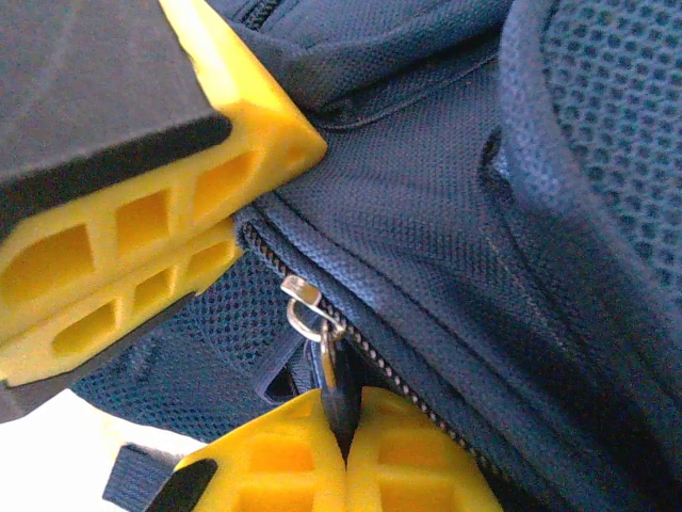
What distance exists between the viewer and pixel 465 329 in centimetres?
7.1

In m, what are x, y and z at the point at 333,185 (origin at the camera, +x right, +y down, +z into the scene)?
(-0.002, -0.015, 0.087)

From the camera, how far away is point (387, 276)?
0.075m

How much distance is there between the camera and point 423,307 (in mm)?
72

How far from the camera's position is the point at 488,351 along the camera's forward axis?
2.73 inches

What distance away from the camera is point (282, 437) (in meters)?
0.072

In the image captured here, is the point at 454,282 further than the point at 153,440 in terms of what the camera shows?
No

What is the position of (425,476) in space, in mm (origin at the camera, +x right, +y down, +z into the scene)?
(12, 32, 60)

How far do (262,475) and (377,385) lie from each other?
34 millimetres

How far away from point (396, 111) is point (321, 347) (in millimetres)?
57

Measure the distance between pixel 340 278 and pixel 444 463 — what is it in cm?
3.5

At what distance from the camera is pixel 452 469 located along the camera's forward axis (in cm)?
6.1

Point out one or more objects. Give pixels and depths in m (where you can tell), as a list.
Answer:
- metal slider [306,301]
- zipper [426,400]: 0.069 m

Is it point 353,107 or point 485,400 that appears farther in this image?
point 353,107

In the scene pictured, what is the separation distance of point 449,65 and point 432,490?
89mm

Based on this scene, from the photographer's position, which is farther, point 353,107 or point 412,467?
point 353,107

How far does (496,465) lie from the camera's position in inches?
2.42

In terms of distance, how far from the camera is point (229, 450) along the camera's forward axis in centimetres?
6.7
